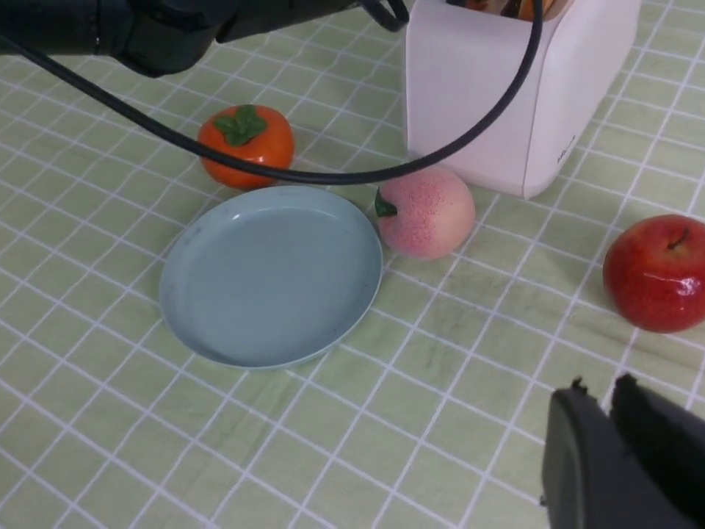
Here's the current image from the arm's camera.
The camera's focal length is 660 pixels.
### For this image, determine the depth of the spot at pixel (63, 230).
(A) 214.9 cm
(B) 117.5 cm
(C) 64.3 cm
C

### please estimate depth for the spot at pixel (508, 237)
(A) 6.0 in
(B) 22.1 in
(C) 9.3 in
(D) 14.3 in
B

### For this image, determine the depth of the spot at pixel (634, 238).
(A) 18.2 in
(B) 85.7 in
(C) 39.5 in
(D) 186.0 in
A

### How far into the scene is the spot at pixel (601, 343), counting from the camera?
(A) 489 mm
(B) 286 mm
A

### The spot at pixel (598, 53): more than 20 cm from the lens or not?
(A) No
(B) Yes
B

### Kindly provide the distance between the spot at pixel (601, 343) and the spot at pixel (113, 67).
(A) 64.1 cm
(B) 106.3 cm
A

